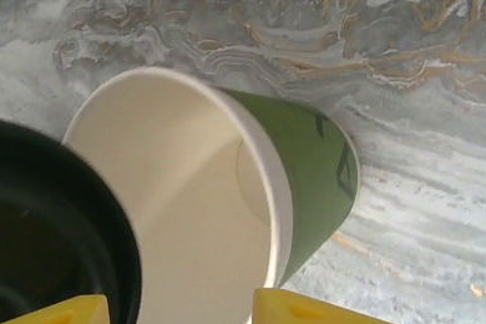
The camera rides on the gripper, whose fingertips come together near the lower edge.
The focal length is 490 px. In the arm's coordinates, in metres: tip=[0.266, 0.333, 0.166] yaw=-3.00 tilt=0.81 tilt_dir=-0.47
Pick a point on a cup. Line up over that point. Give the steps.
Cup: pixel (232, 182)
Spot straight below the gripper: (284, 264)
Offset right in the image: about -0.079 m
Offset up in the image: about 0.007 m
Image right, in the arm's axes = (cos(yaw), sin(yaw)) = (cos(-3.00), sin(-3.00)) = (-0.990, -0.141)
Image up, in the arm's axes = (-sin(yaw), cos(yaw)) = (0.141, -0.990)
Move = offset right * image right + offset up * image up = -0.079 * (-0.990, -0.141) + 0.007 * (0.141, -0.990) = (0.079, 0.004) m
Goal = tip + move = (0.266, 0.333) + (0.079, 0.004) = (0.345, 0.337) m
Length of the move = sqrt(0.079^2 + 0.004^2) = 0.079 m
Lined up already (within 0.02 m)? 0.079 >= 0.02, so no
